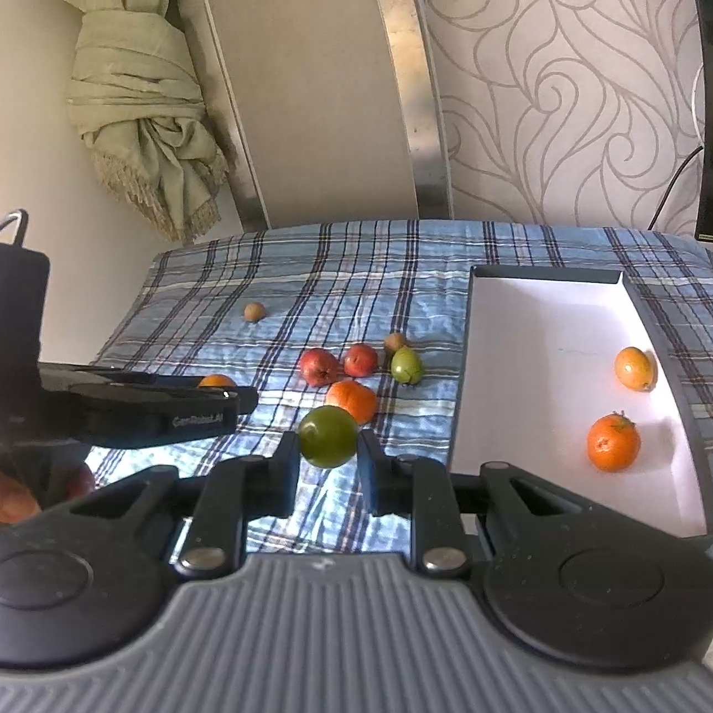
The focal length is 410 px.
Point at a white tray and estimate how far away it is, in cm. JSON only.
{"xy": [547, 333], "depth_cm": 34.9}
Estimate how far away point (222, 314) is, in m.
0.52
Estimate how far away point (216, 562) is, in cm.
5.5
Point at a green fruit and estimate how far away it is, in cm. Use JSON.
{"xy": [329, 430], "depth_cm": 13.6}
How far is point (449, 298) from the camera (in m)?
0.44
